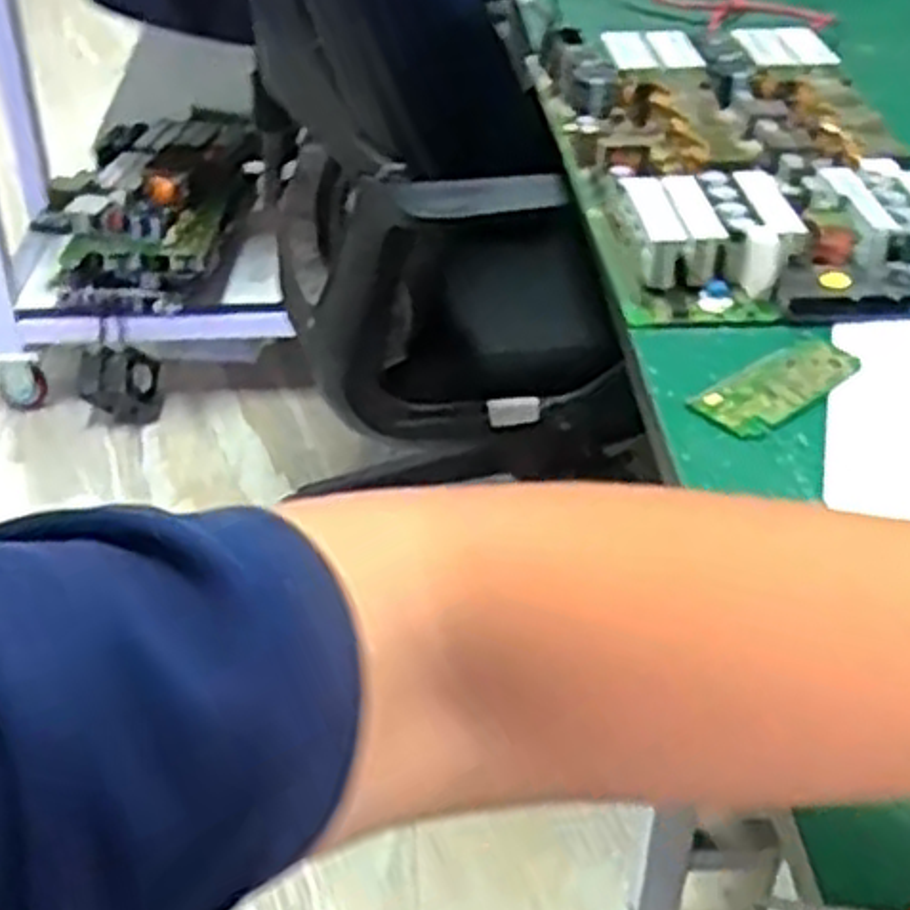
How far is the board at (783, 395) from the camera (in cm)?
51.9
